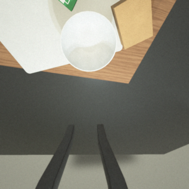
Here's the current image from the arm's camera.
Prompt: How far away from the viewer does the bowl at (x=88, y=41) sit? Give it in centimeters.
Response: 36.6 centimetres

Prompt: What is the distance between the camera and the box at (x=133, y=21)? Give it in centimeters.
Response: 28.7 centimetres

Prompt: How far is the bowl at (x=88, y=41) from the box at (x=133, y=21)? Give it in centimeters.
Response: 15.6 centimetres

